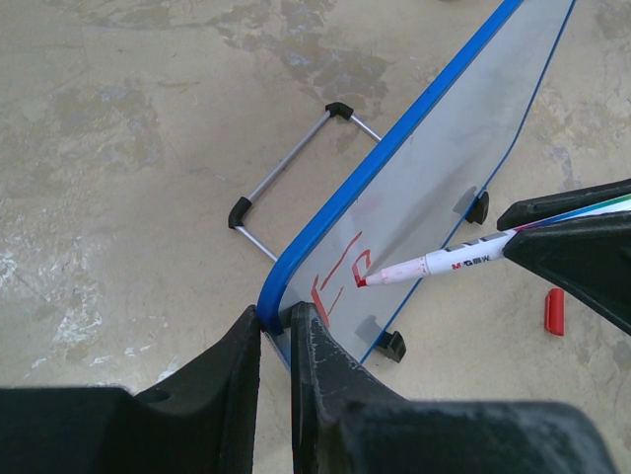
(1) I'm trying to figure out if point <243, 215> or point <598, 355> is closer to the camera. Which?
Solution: point <243, 215>
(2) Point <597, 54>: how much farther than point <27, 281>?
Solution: around 8.5 inches
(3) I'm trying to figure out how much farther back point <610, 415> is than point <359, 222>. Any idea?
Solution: around 8.8 inches
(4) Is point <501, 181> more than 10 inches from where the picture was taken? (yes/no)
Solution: yes
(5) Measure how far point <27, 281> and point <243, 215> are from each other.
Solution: around 6.1 inches
